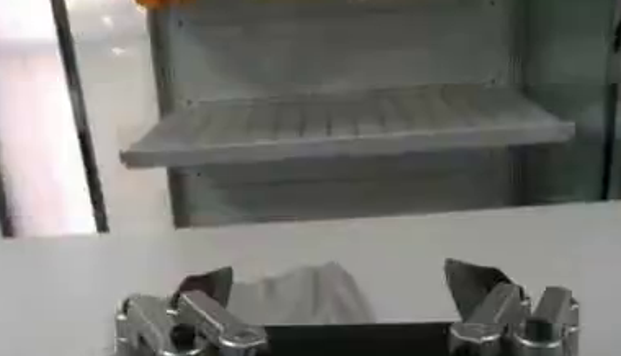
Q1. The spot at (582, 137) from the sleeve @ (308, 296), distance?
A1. About 0.843 m

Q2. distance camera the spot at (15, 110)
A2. About 1.730 m

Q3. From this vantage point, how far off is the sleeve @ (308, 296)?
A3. About 0.403 m

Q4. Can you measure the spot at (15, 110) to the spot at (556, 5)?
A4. About 1.584 m

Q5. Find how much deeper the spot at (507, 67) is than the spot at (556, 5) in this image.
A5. About 0.259 m

